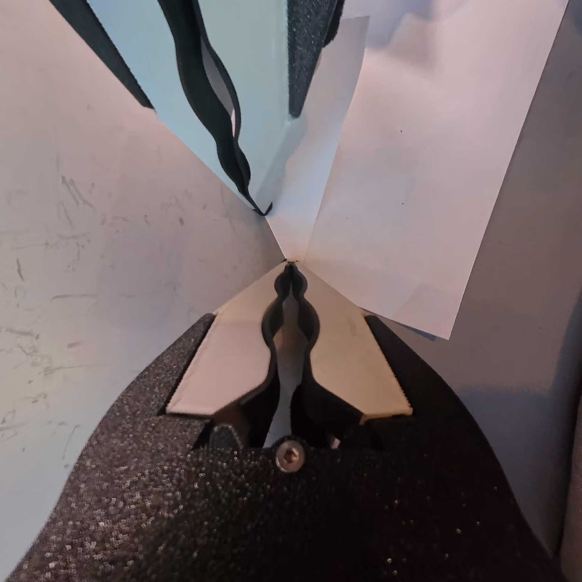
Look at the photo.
Along the camera's viewing axis, point (209,142) is 11.0 cm out.
The 3D distance between point (36,244) and the white paper sheet near (419,187) comes to 23.7 cm.
Point (109,174) appears at a camera distance of 16.3 cm.
